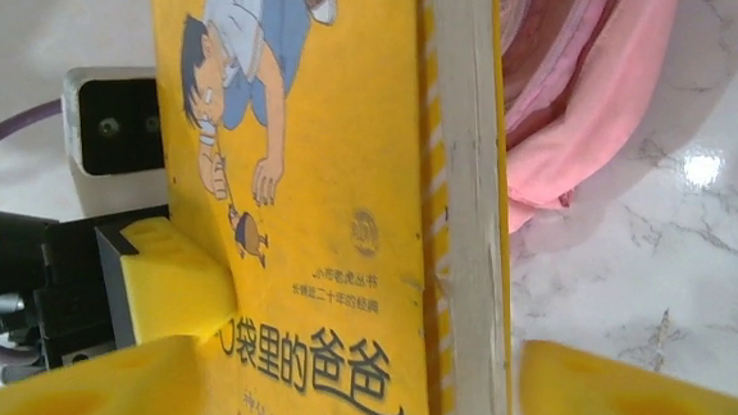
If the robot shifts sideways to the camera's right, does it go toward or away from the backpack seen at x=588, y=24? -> toward
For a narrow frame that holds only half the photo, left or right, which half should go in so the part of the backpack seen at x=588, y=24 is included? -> right
